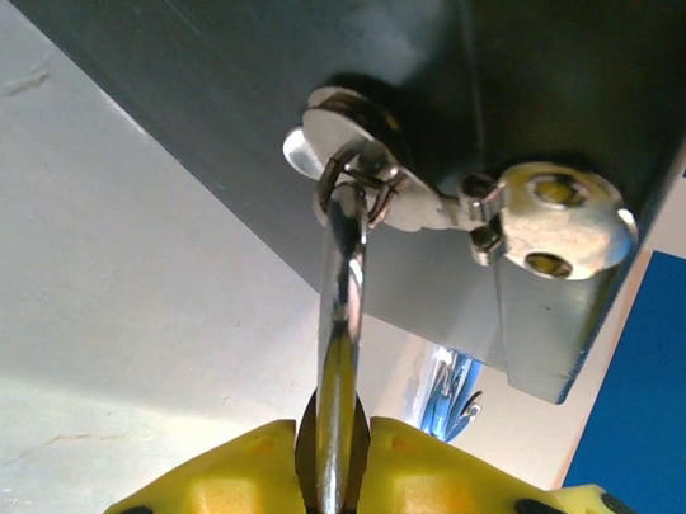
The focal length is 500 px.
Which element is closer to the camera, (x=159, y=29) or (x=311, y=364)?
(x=159, y=29)

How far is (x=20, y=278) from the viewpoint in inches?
3.34

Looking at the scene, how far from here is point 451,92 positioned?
0.175 feet

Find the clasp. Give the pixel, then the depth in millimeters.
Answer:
(349, 163), 66 millimeters

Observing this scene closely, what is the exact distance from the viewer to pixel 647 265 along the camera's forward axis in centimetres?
65.4

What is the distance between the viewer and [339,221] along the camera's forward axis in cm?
6.2

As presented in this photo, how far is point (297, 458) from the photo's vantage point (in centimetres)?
7.6

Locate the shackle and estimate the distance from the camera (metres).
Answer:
[341,328], 0.062 metres

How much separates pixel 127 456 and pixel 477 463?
0.298 feet

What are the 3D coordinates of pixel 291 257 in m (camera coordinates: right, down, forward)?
(-0.015, 0.000, 0.141)

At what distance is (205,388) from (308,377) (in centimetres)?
6.1

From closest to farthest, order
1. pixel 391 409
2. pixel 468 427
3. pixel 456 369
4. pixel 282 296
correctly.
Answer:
pixel 282 296
pixel 391 409
pixel 456 369
pixel 468 427

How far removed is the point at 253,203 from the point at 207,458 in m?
0.06

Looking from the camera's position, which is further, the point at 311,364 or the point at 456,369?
the point at 456,369

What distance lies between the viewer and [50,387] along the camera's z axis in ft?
0.32

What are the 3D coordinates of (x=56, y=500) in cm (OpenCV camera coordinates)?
(-6.4, 5.5, 10.8)

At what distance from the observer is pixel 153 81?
0.08 meters

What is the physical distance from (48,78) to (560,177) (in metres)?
0.08

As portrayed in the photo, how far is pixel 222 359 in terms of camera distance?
144mm
